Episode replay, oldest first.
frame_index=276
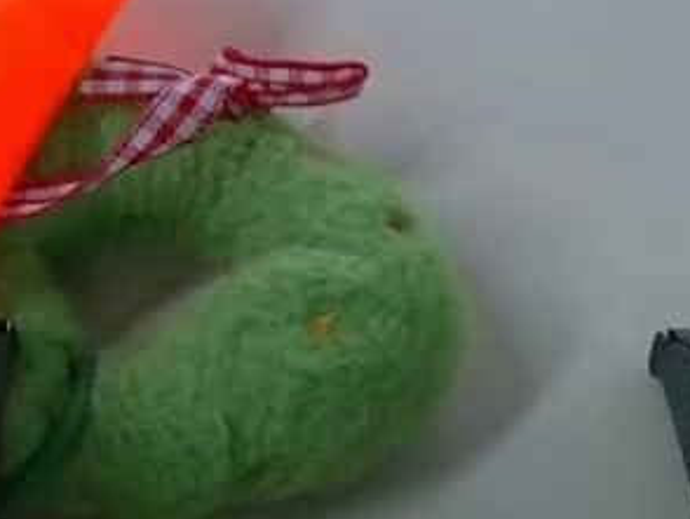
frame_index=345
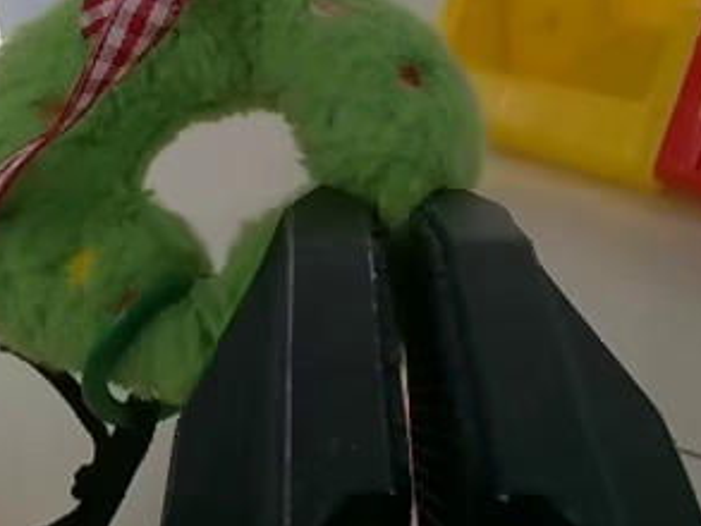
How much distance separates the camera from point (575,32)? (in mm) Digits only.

509

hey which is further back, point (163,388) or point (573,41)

point (573,41)

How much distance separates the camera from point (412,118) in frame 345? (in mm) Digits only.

97

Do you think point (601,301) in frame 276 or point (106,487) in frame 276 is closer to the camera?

point (106,487) in frame 276

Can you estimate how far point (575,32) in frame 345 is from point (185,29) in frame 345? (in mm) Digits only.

433

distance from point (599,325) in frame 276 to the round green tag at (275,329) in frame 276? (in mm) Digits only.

42

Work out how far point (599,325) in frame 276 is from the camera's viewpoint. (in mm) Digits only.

112

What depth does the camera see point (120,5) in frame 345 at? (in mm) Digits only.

109

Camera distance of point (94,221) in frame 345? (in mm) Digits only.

114

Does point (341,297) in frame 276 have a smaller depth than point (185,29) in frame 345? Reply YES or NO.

YES

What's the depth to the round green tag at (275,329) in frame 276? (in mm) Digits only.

90

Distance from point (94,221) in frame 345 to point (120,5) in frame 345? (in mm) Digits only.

26

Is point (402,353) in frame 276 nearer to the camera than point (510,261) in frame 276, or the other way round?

point (402,353) in frame 276

